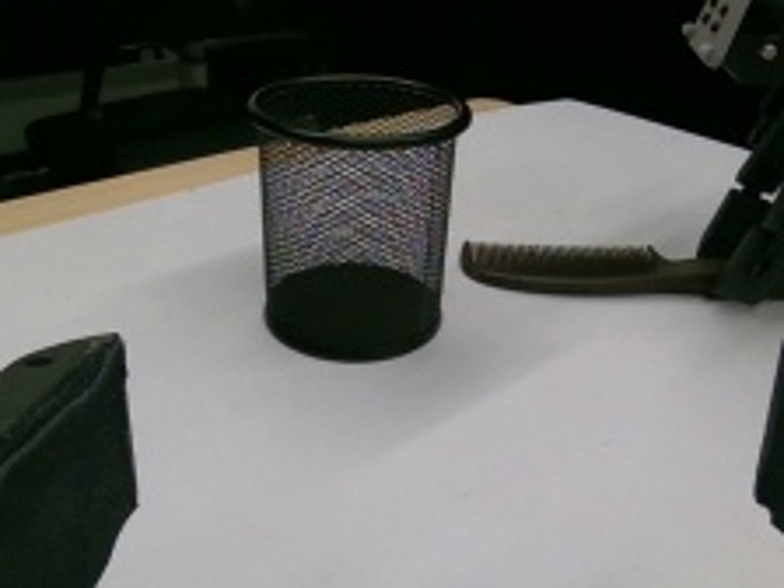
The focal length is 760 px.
Reading across the image the way English is read, which one comes earlier, the cup or the comb? Answer in JSON. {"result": "the cup"}
Wedging a spacer between the comb and the cup, should it be placed just right or left of the cup in the image? Answer in JSON. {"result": "right"}
